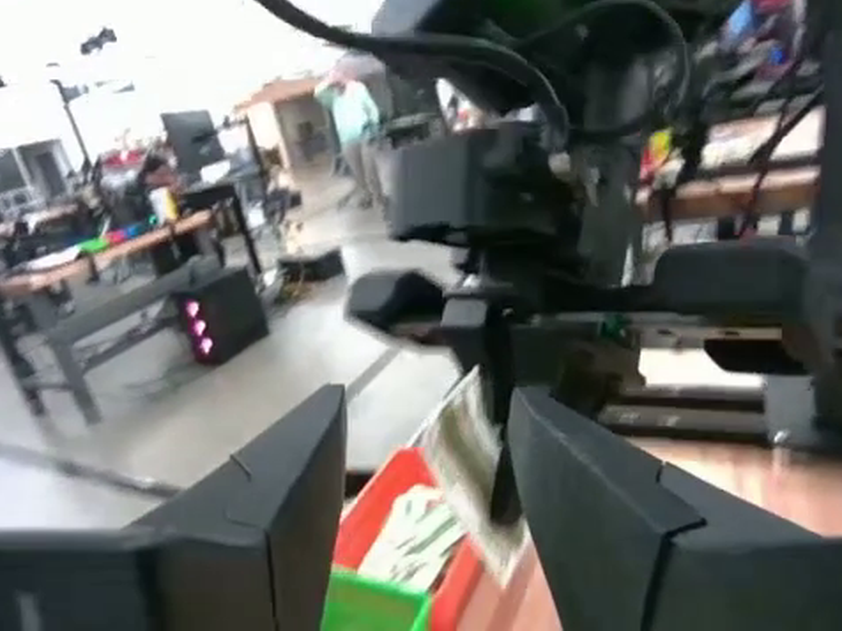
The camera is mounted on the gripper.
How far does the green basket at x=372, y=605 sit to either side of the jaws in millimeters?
left: 22
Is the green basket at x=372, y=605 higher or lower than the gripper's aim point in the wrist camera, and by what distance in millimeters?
down: 262
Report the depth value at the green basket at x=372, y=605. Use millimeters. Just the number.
389
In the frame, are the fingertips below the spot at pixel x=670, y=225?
yes
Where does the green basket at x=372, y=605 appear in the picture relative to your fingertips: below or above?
below
